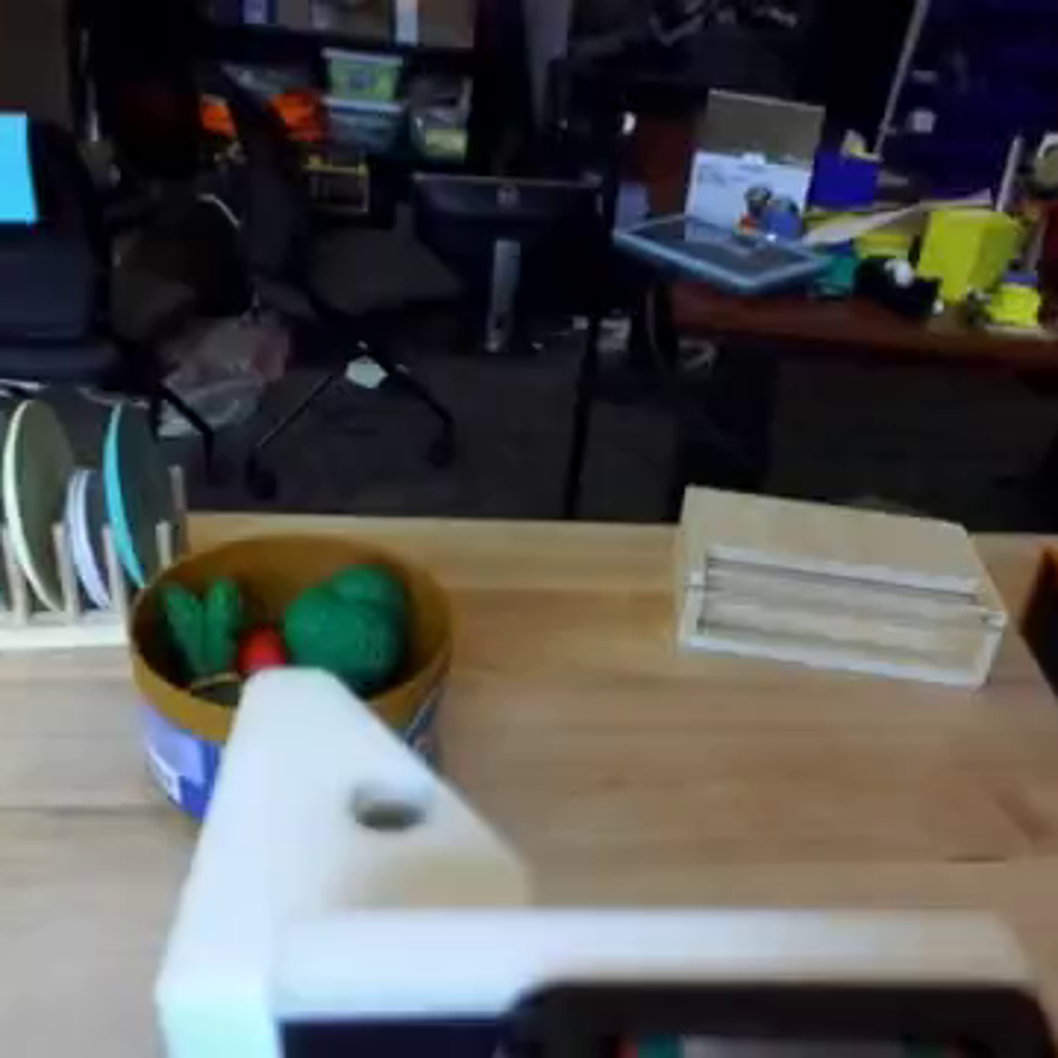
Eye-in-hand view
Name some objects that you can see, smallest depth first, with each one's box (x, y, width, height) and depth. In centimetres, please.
- round cardboard bowl: [129, 535, 324, 282], 42.2 cm
- green toy cactus: [162, 579, 82, 103], 47.1 cm
- green yarn ball: [282, 585, 124, 112], 47.2 cm
- red ball: [235, 629, 53, 47], 48.6 cm
- green yarn ball: [323, 564, 86, 59], 49.1 cm
- wooden box: [676, 488, 329, 200], 65.0 cm
- black office chair: [226, 85, 238, 415], 247.4 cm

